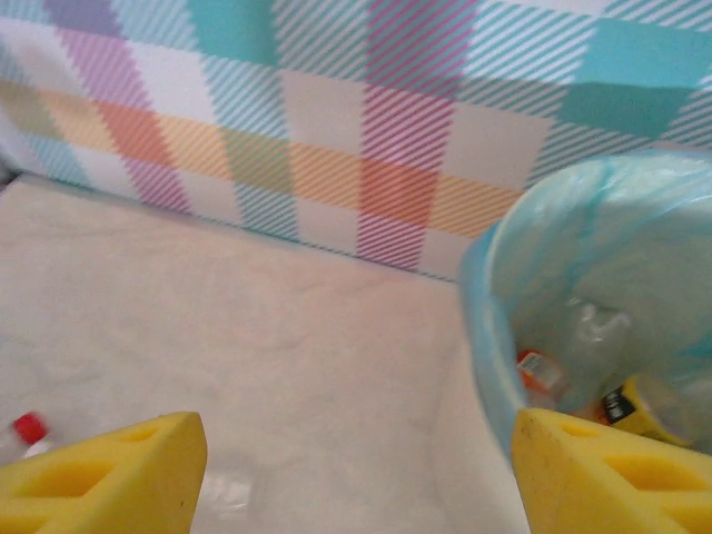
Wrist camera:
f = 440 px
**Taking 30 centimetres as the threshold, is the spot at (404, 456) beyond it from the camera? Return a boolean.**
True

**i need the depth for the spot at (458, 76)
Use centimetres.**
About 38.0 centimetres

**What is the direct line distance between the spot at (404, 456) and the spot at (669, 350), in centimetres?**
About 26.5 centimetres

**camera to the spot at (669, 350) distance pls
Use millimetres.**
About 368 millimetres

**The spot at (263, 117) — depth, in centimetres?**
About 48.2 centimetres

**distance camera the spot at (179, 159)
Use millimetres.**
About 579 millimetres

